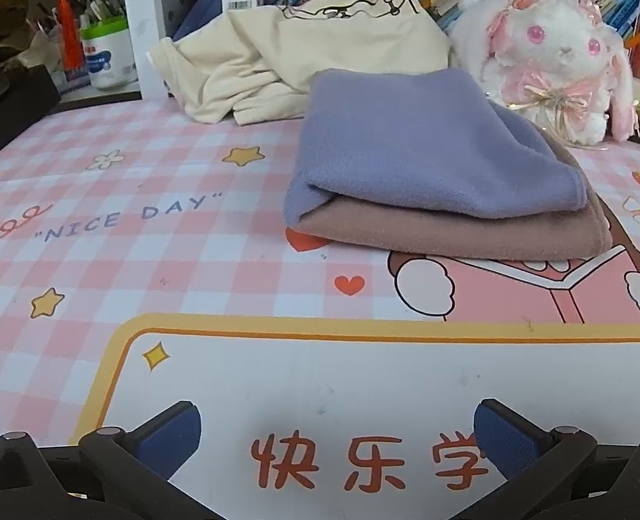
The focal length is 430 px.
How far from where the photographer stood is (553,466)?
7.2 cm

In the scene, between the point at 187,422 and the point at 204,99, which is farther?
the point at 204,99

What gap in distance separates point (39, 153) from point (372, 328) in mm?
429

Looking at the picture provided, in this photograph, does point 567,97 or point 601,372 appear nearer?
point 601,372

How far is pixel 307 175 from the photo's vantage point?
0.240 metres

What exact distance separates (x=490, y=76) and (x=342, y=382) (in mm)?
353

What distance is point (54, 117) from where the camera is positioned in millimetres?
503

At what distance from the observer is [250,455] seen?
0.169 m

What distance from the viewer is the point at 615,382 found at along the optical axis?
0.615ft

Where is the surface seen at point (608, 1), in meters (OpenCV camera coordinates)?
(0.371, -0.357, 0.408)

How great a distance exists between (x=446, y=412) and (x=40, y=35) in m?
0.786

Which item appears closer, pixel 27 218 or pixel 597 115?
pixel 27 218

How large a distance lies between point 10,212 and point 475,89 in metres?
0.423

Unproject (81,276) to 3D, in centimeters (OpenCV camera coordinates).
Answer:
(-15.6, 0.8, 25.5)

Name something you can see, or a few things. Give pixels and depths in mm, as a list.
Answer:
- cream garment (303, 50): 428 mm

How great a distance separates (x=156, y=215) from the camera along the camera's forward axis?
0.302 meters

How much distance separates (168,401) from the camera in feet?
0.620

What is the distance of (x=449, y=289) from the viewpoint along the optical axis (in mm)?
241
